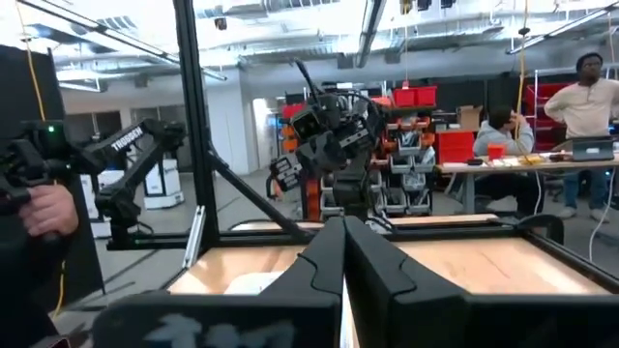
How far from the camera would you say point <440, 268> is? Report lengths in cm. Around 55.2 cm.
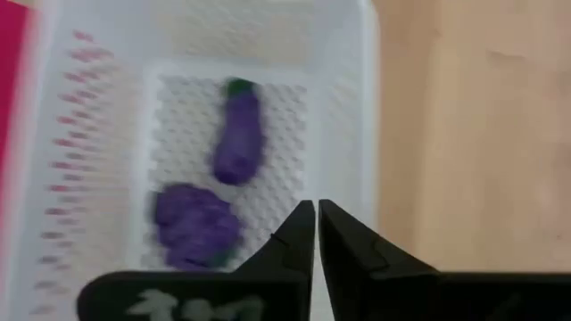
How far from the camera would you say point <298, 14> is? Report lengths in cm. Around 15.0 cm.
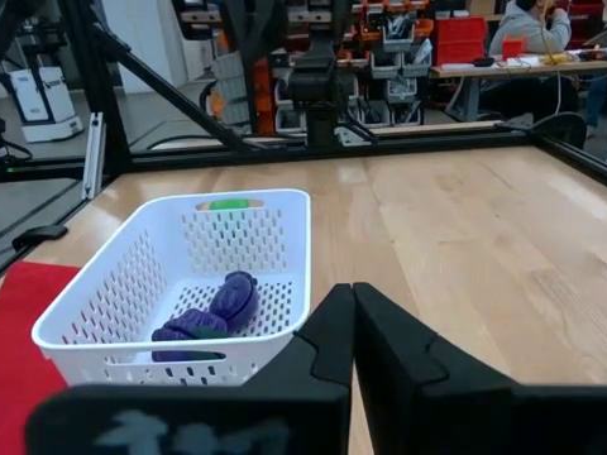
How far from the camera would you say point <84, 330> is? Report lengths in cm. Around 25.2 cm.
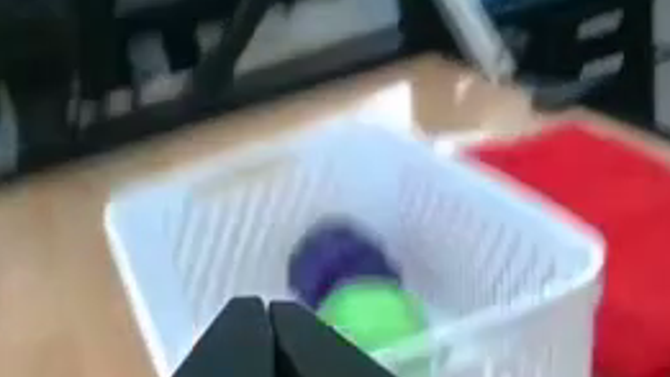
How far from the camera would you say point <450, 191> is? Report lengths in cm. Around 36.8 cm.
